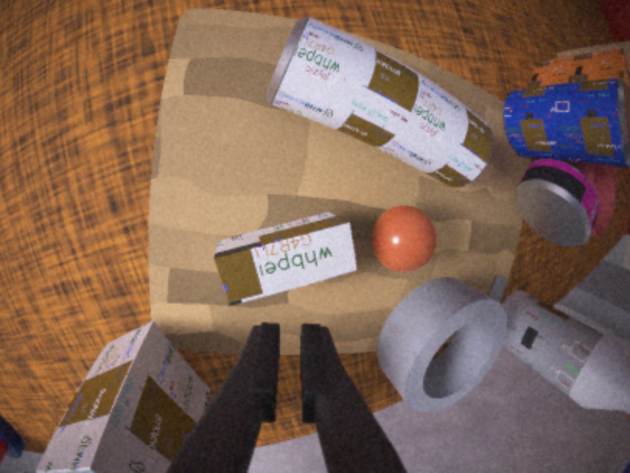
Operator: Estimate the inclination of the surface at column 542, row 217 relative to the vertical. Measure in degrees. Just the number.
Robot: 0
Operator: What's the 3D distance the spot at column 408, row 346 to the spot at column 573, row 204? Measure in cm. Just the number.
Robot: 17
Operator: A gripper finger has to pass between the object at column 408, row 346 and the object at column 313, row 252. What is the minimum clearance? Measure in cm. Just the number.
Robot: 7
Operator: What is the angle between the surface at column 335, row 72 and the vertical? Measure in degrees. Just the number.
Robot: 72
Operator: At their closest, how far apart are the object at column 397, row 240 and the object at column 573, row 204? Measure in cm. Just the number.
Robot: 11
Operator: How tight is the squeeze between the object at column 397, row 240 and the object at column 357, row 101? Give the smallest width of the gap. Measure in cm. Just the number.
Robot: 2
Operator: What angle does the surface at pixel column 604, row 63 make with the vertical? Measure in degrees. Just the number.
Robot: 0
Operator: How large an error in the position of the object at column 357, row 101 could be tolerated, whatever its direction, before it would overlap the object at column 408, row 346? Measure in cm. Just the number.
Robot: 8
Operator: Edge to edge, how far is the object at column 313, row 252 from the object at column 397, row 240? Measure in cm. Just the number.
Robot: 2
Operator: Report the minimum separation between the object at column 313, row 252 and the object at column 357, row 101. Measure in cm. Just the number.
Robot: 5
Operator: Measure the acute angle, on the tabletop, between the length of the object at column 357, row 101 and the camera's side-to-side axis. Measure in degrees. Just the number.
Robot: 20
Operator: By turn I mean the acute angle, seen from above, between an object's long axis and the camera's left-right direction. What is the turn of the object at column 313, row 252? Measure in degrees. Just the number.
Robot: 11
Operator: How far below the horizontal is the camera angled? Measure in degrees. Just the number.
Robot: 70
